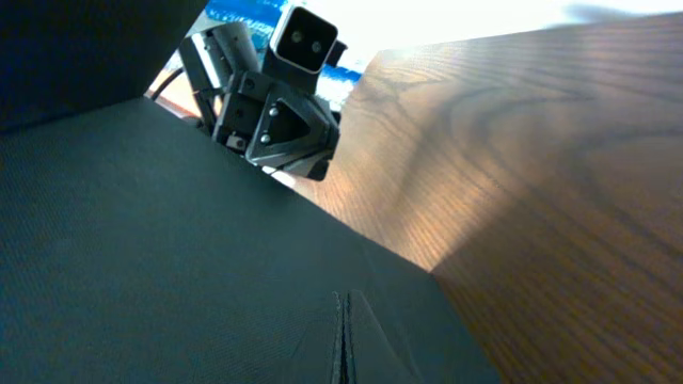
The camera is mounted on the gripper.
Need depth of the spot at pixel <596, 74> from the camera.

9.8 in

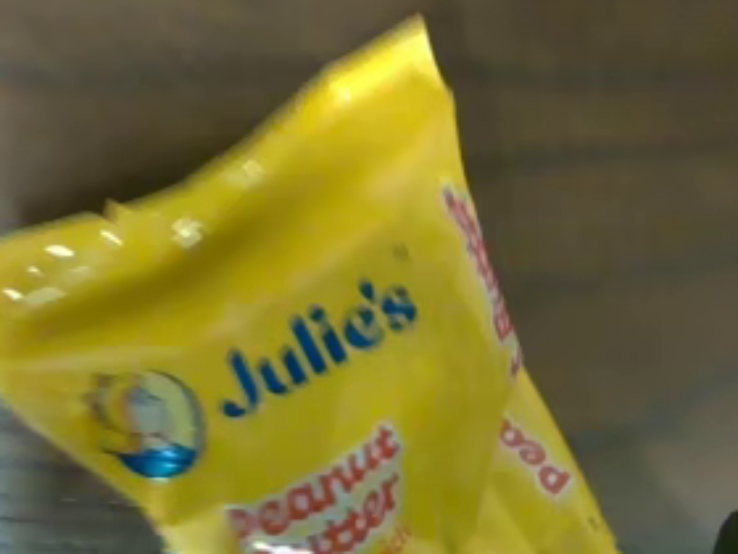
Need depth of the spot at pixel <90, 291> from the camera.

3.6 in

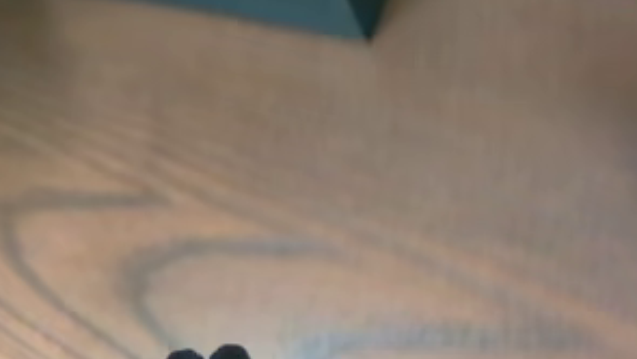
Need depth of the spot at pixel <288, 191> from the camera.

13.1 in

